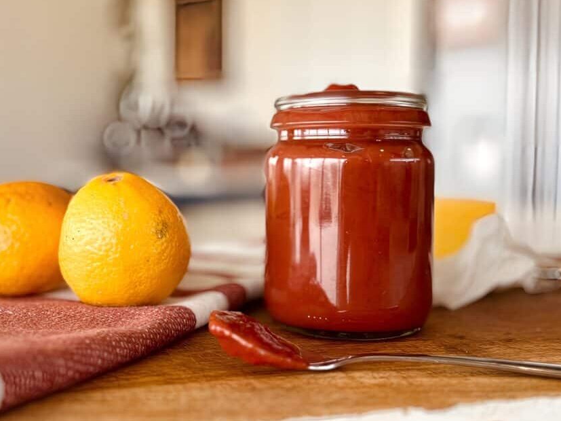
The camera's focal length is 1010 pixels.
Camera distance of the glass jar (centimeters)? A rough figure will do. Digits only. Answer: 48
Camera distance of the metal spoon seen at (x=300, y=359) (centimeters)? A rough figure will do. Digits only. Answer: 43
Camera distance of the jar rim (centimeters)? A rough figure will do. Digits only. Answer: 48
